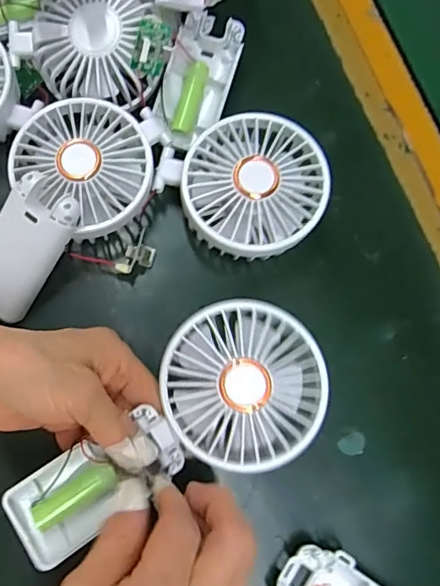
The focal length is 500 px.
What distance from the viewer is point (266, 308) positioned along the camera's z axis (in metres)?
0.272

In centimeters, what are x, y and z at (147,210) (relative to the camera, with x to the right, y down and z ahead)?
(-5.3, -5.7, 34.1)

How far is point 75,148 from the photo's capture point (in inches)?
11.40

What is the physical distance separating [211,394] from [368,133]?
0.723 ft

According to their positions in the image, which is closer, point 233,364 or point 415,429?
point 233,364

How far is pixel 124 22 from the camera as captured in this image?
1.011 feet

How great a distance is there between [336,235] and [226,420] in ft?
0.504

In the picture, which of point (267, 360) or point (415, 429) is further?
point (415, 429)

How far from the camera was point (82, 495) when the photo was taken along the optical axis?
10.08 inches

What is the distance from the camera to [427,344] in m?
0.339

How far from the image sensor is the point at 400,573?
12.32 inches

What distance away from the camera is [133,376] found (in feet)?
0.904

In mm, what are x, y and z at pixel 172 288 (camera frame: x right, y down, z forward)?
(-35, -3, 332)

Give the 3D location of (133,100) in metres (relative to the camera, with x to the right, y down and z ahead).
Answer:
(-0.063, -0.133, 0.337)

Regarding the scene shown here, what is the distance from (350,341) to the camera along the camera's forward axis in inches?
13.13

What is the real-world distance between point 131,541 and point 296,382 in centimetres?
11.4

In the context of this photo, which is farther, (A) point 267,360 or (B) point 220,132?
(B) point 220,132

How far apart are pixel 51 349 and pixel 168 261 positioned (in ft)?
0.397

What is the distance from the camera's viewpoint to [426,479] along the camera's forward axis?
325mm

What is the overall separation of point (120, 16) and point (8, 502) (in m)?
0.295

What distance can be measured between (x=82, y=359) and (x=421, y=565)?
0.237 meters
